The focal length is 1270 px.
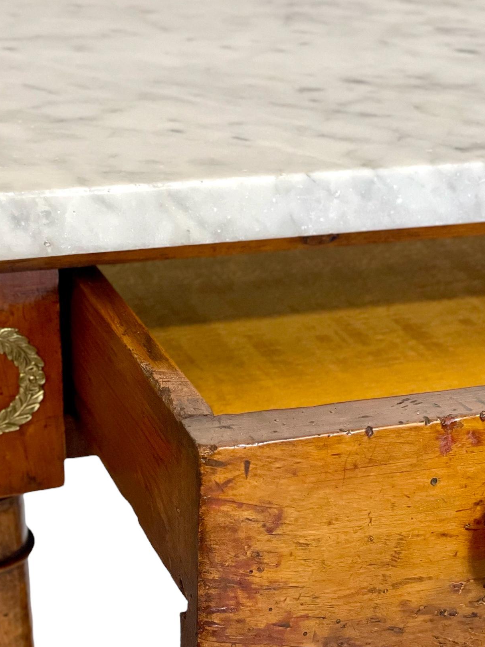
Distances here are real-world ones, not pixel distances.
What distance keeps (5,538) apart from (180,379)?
10.9 inches

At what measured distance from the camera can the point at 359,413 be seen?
56 centimetres

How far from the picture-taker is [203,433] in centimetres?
54

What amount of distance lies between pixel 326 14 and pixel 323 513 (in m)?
0.59

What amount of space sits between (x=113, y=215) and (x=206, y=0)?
20.3 inches

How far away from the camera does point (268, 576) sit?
568 mm

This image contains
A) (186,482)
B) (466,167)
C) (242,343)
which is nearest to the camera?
(186,482)

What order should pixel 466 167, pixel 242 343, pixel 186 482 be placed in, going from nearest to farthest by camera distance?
pixel 186 482 < pixel 466 167 < pixel 242 343

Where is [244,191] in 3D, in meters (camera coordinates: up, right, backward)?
(0.07, 0.00, -0.63)

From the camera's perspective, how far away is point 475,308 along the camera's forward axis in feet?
2.92

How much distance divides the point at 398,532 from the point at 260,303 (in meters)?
0.32

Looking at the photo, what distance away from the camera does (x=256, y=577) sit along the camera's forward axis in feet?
1.86

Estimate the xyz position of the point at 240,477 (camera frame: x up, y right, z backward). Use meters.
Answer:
(-0.07, 0.00, -0.54)

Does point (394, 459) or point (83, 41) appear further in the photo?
point (83, 41)

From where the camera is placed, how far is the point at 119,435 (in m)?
0.67

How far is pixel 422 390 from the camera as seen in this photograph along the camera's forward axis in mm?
758

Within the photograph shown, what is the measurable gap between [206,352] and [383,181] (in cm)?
19

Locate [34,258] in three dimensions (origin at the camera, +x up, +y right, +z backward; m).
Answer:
(0.03, -0.11, -0.67)

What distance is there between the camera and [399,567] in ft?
1.95

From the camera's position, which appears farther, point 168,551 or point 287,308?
point 287,308

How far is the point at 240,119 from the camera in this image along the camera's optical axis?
73 centimetres

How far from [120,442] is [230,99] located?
0.23 meters
